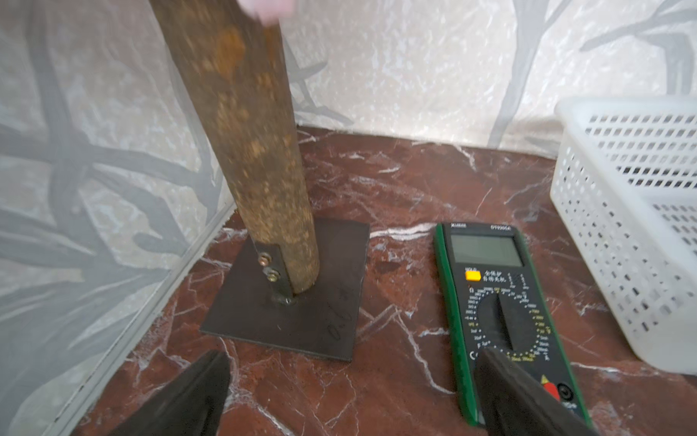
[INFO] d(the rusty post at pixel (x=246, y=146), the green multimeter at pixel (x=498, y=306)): 0.224 meters
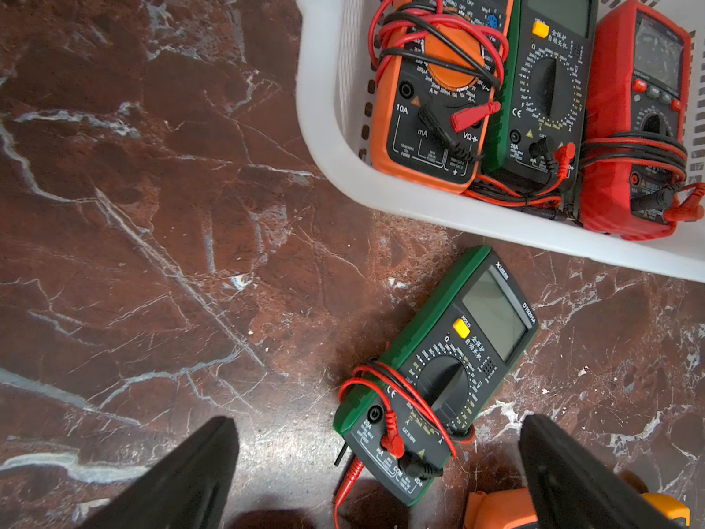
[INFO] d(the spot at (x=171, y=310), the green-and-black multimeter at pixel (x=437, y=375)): 0.177 meters
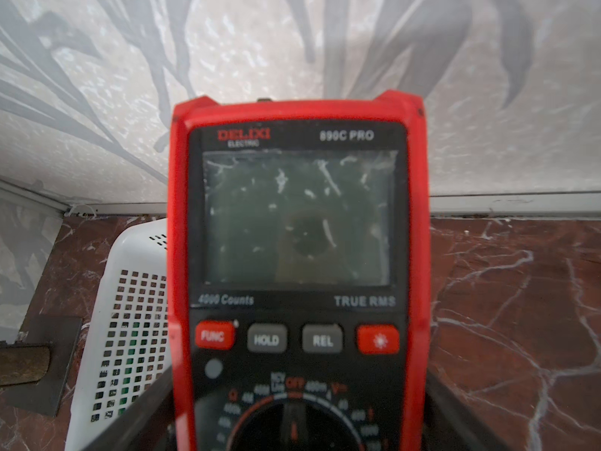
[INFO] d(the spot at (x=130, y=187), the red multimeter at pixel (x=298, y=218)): 0.514 meters
